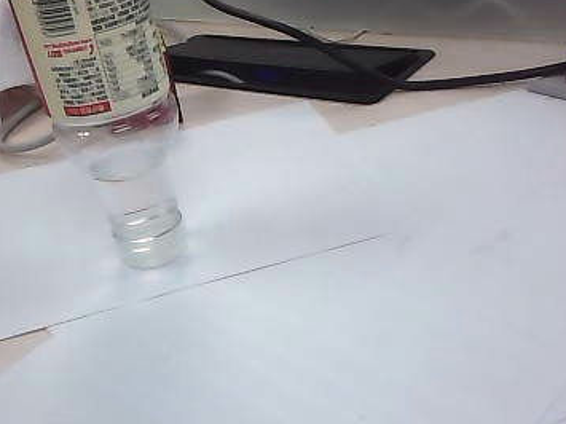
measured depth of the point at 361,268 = 37.7 cm
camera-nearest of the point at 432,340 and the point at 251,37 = the point at 432,340
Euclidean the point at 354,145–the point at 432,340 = 20.4 cm
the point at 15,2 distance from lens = 32.4 cm
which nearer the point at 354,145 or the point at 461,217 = the point at 461,217
